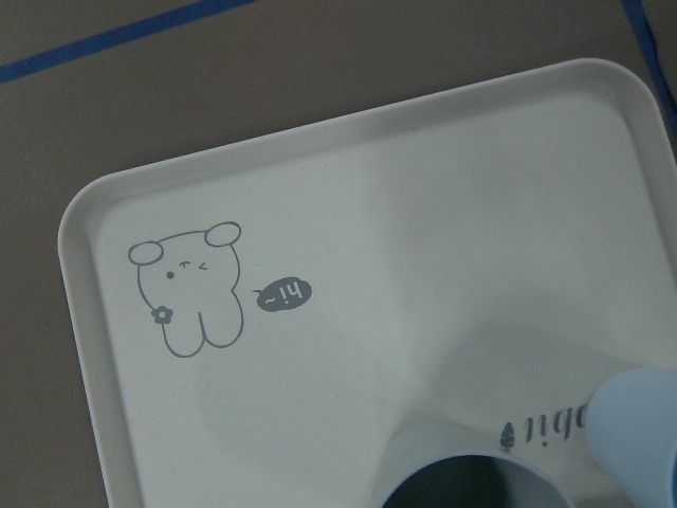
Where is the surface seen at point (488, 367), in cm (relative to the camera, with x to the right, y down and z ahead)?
(7.5, 5.6, 24.8)

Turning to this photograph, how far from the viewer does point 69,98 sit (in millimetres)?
267

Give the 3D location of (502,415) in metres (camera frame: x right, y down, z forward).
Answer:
(0.082, 0.079, 0.246)

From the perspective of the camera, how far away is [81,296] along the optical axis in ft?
0.83

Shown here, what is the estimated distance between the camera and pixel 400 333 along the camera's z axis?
0.25 meters

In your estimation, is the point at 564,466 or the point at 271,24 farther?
the point at 271,24

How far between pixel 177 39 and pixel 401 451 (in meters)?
0.24

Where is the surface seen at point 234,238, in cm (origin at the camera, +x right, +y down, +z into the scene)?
(-5.5, -1.0, 25.7)

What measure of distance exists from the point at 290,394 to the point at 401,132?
147 millimetres

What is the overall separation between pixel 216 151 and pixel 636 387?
22.9 cm

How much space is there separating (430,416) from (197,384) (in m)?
0.12

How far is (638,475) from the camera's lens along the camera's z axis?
0.19 m

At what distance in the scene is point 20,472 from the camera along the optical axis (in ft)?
0.82

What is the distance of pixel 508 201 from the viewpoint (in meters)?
0.25

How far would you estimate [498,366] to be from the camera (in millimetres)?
248

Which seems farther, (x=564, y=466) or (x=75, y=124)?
(x=75, y=124)

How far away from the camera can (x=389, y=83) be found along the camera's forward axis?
262mm

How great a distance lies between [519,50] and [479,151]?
0.195ft

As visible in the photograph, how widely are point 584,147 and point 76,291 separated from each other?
0.27 metres

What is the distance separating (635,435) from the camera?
0.20 meters
